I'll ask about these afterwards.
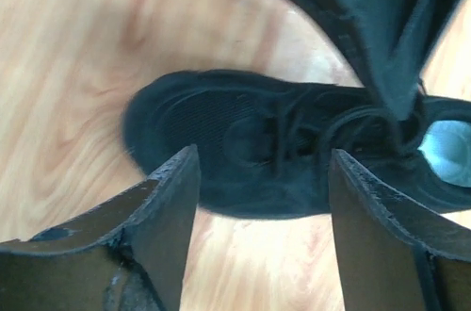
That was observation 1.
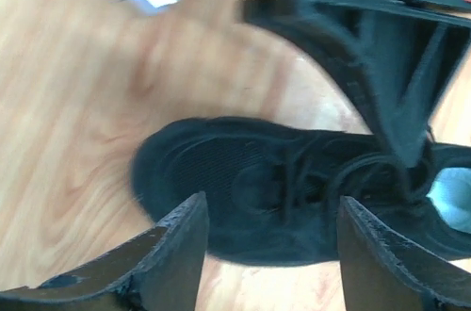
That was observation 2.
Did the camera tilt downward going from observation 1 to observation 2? no
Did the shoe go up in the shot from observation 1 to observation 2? no
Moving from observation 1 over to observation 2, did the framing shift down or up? up
